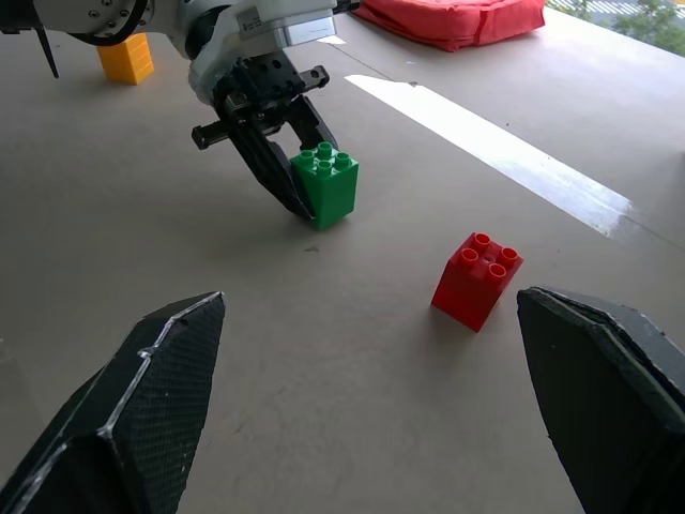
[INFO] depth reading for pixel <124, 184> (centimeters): 28.3
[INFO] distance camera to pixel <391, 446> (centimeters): 18.1
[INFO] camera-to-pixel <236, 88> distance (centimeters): 24.2
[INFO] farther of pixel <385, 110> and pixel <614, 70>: pixel <614, 70>
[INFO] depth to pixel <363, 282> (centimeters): 24.1
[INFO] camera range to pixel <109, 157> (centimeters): 30.2
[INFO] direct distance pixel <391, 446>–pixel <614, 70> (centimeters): 51.1
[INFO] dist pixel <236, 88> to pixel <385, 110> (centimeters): 16.9
